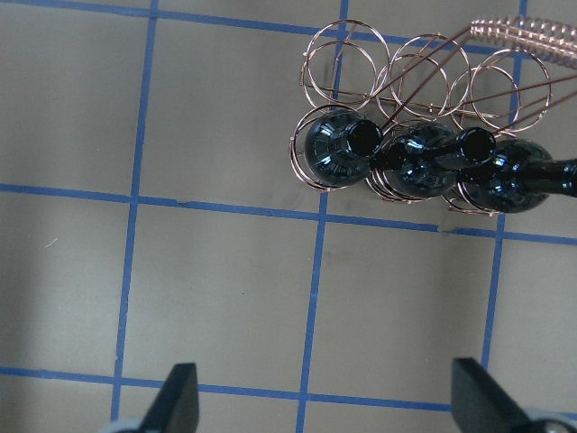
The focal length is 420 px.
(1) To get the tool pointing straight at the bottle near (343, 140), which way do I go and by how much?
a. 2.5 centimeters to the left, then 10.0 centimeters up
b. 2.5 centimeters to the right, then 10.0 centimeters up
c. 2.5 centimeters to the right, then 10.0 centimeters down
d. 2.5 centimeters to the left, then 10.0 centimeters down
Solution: b
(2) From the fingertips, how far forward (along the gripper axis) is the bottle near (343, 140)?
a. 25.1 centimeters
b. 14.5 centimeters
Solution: b
